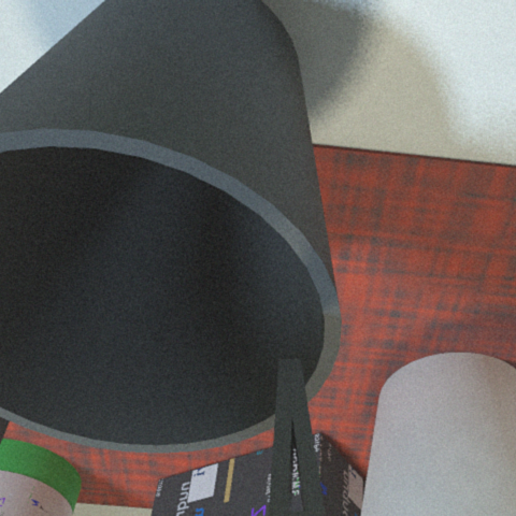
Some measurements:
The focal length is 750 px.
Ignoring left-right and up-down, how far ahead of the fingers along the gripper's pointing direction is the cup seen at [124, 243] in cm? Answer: About 6.7 cm.
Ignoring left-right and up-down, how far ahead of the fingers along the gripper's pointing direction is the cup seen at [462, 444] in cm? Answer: About 6.2 cm.
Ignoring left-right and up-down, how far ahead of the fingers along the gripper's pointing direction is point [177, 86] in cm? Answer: About 3.4 cm.
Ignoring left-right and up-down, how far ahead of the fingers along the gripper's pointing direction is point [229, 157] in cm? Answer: About 1.8 cm.
